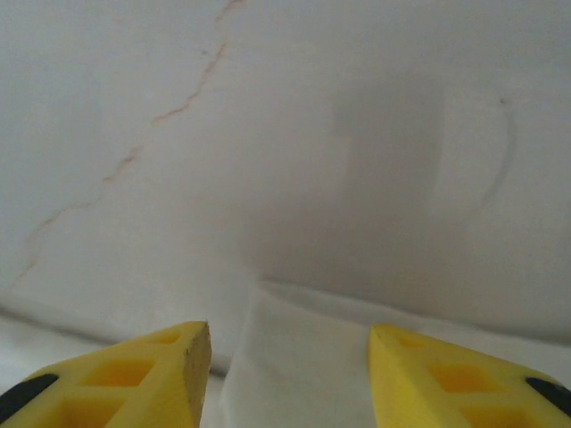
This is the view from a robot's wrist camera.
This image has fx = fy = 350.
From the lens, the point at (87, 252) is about 12.5 cm away.
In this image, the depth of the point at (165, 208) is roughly 11.2 cm.
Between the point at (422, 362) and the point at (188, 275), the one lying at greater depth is the point at (188, 275).
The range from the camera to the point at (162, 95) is 10.3 cm.
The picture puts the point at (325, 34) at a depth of 8.8 cm.
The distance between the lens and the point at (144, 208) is 11.4 cm.
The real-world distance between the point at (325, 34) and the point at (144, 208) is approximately 7.5 cm.
